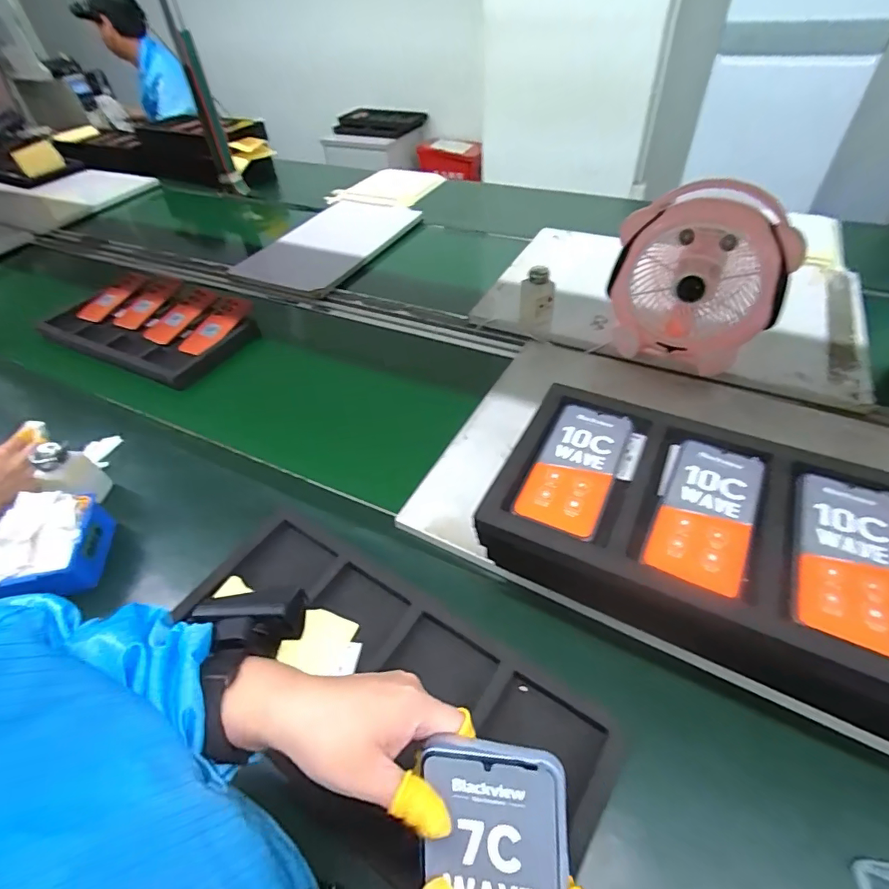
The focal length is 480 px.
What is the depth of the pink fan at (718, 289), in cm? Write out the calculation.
Endpoints: (614, 265), (802, 265)
Real size ≈ 30.0 cm
Size in the image = 802 − 614 = 188 px
Distance from the camera = focal length × real size ÷ size in the image = 480 × 30.0 ÷ 188 = 76.6 cm
